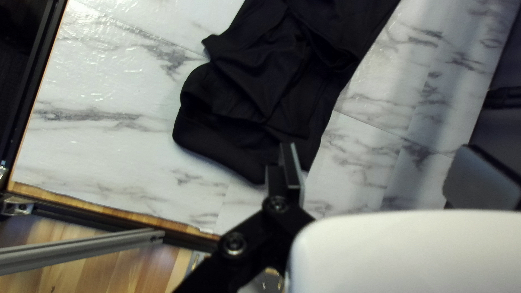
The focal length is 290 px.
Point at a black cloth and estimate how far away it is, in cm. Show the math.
Position in the image: (259, 95)
Edge pixels: (219, 35), (337, 98)
Span in pixels = √((337 − 219)² + (98 − 35)²) = 134 px
Real span ≈ 22.4 cm
Distance from the camera = focal length × real span ÷ span in pixels = 290 × 22.4 ÷ 134 = 48.5 cm
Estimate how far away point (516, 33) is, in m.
0.601
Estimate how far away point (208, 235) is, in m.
0.489
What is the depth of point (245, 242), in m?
0.094
